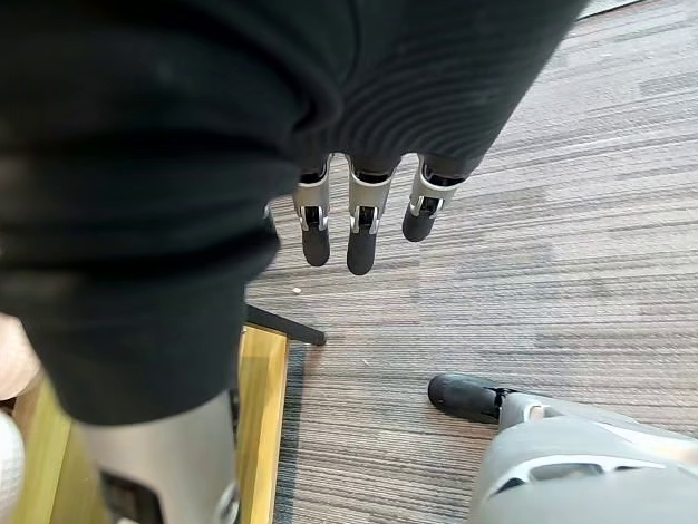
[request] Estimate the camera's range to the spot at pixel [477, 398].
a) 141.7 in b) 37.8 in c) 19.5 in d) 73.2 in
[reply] c) 19.5 in
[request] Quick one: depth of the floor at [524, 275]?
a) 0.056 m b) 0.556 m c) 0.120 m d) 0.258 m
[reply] b) 0.556 m
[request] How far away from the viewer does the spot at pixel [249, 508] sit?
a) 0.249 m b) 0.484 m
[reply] b) 0.484 m
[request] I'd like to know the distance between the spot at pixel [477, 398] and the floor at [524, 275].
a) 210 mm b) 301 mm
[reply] a) 210 mm
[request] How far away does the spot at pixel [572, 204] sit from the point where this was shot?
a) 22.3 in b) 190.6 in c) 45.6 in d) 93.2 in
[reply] a) 22.3 in
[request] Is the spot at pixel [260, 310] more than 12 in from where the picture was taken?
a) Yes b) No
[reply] a) Yes
